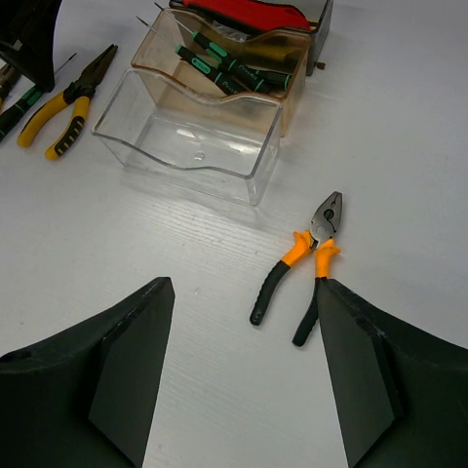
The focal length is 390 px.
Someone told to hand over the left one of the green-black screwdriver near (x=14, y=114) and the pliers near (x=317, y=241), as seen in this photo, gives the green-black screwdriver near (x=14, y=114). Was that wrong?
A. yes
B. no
B

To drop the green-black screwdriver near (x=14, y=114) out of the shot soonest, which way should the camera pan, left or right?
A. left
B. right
B

